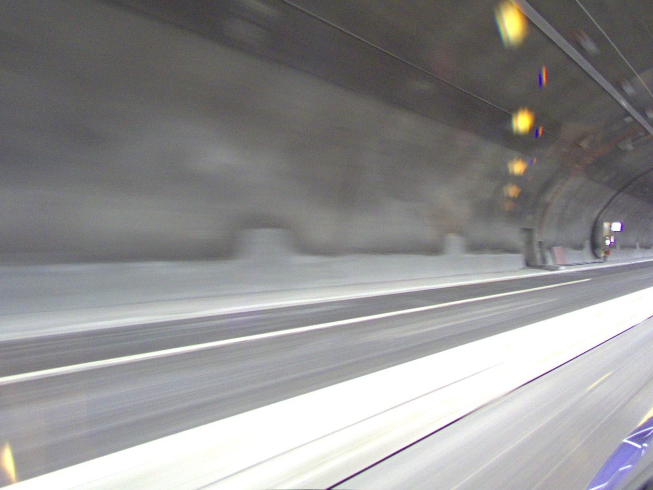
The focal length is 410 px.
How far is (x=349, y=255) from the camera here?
13.3m

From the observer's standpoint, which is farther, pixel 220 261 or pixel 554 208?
pixel 554 208

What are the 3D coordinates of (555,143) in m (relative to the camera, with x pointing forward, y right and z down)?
(19.15, 10.56, -4.54)

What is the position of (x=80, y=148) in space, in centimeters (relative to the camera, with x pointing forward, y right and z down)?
(783, -489, -185)

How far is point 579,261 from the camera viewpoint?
28.5 metres

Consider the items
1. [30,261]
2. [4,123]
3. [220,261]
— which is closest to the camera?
[4,123]

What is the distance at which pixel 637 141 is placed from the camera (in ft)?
77.3

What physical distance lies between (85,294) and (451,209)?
1408 centimetres

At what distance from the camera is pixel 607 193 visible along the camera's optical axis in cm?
2987

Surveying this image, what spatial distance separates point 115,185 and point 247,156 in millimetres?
3246

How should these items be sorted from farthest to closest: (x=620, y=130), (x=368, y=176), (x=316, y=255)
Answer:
1. (x=620, y=130)
2. (x=368, y=176)
3. (x=316, y=255)

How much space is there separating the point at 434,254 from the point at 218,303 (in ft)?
33.5

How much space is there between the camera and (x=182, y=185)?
9.39 meters

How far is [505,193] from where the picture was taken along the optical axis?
19963 mm

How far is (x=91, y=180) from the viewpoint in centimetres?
811

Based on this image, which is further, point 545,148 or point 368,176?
point 545,148

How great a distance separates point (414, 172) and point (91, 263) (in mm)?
10857

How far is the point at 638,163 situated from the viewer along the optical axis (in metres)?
27.6

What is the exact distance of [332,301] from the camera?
32.9ft

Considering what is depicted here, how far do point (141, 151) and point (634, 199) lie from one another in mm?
40014

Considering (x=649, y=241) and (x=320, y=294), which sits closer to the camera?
(x=320, y=294)

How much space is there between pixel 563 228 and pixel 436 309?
873 inches

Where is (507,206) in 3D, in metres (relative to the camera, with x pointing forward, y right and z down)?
(20.71, 9.05, -1.84)
